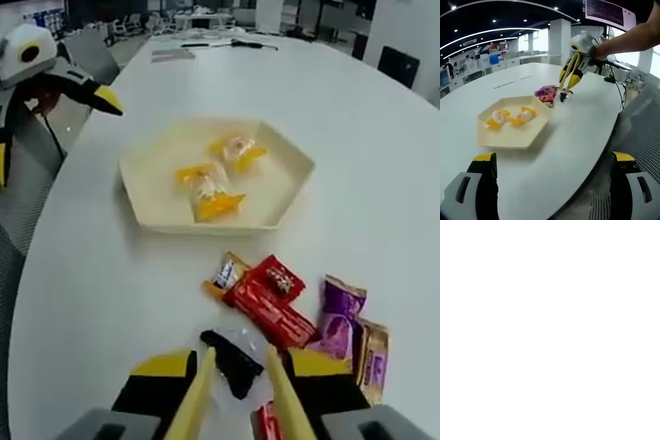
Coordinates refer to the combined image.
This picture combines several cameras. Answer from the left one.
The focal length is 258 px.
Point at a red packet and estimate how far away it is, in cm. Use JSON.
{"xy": [270, 303], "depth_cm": 18.9}
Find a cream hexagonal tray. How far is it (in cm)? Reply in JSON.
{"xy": [148, 200], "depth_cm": 25.9}
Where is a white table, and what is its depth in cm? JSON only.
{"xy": [393, 163], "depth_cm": 37.0}
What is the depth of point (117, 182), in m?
0.28
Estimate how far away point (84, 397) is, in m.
0.14
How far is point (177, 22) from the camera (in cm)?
381.3
